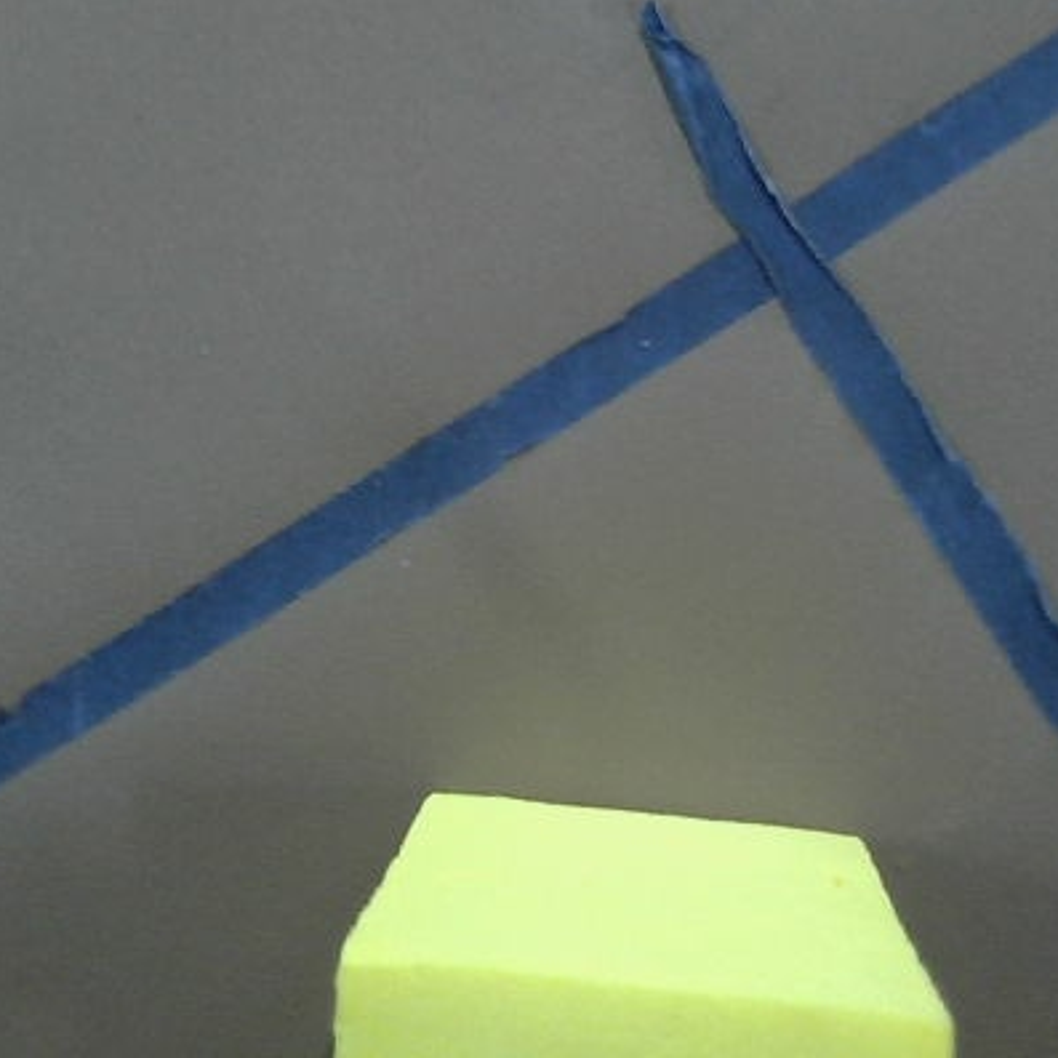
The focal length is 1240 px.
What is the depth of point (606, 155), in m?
0.183
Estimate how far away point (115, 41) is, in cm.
18.6
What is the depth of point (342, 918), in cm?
18.3
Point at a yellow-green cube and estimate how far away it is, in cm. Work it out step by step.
Location: (529, 931)
Edges: (355, 926), (899, 926)
Apparent span = 899 - 355 = 544 px
Physical span ≈ 6.3 cm
Depth = focal length * physical span / apparent span = 1240 * 6.3 / 544 = 14.4 cm
